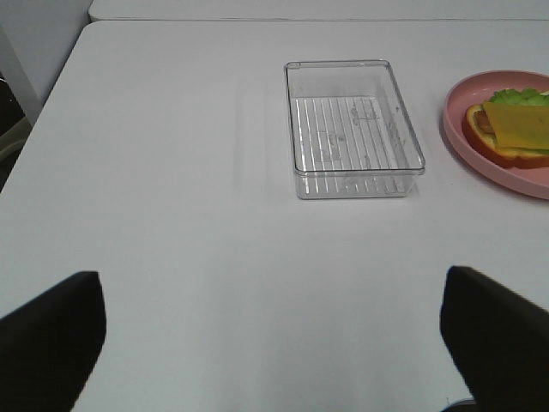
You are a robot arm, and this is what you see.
How far from the camera would you say the spot at pixel x=330, y=301 is?
[a] 0.21 m
[b] 0.38 m
b
I'd like to know which is nearer the camera: the spot at pixel x=521, y=111 or the spot at pixel x=424, y=71.
[a] the spot at pixel x=521, y=111
[b] the spot at pixel x=424, y=71
a
What distance separates the spot at pixel x=386, y=237 from the camera?
[a] 0.27 m
[b] 0.43 m
[c] 0.68 m
b
Tell which is farther away: the spot at pixel x=205, y=371 or the spot at pixel x=108, y=113.
[a] the spot at pixel x=205, y=371
[b] the spot at pixel x=108, y=113
b
What is the distance between the camera and the spot at pixel x=272, y=101?
[a] 0.29 m
[b] 0.14 m
[c] 0.07 m
[d] 0.56 m
d
